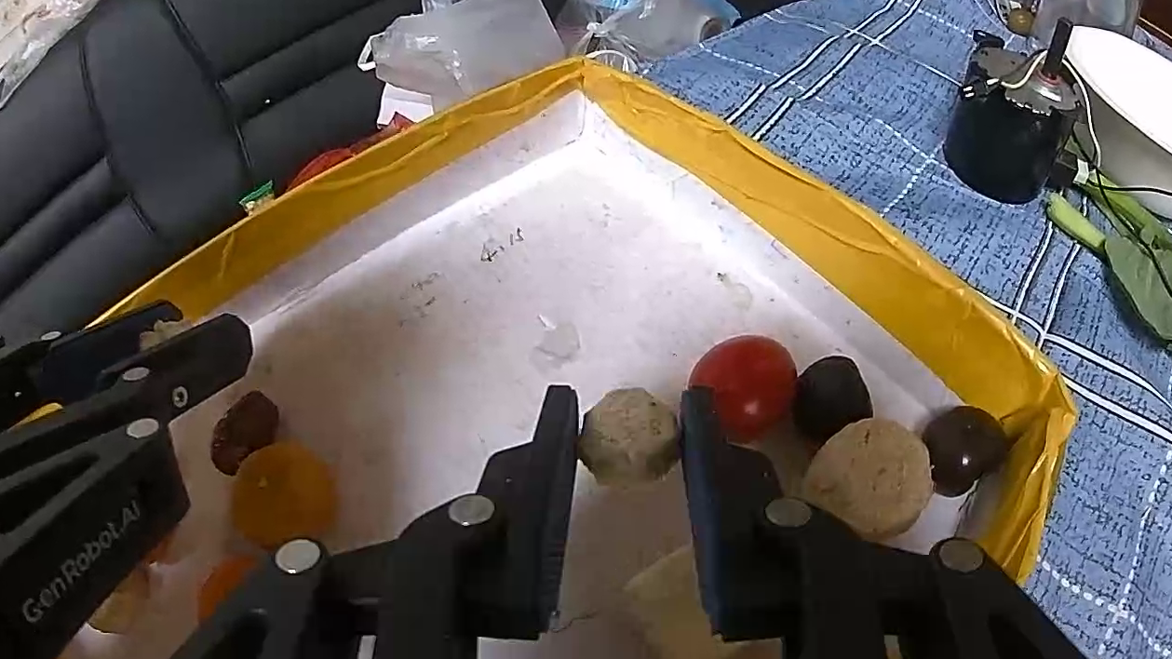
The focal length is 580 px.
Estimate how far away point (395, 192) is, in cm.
20.4
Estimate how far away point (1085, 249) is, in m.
0.195
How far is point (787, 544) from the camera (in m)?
0.069
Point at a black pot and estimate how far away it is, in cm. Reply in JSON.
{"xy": [1009, 139], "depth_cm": 20.5}
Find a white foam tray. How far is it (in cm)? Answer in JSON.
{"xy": [482, 298], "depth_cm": 19.7}
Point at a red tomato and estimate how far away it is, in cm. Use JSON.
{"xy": [744, 385], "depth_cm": 14.7}
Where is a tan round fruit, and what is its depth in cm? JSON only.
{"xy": [868, 474], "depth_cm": 12.4}
